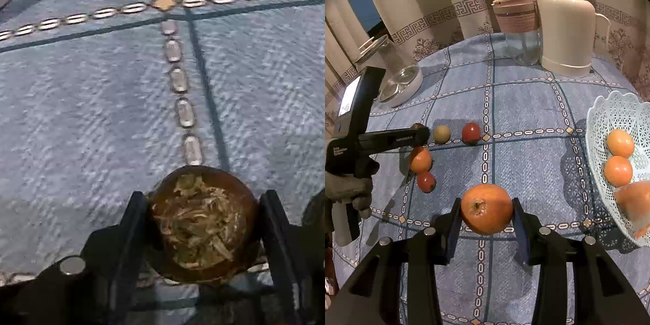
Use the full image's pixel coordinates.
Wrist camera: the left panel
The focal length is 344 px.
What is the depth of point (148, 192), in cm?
13.2
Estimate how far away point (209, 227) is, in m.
0.105
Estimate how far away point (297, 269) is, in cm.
7.7
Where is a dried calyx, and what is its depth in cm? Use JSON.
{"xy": [203, 231], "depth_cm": 10.5}
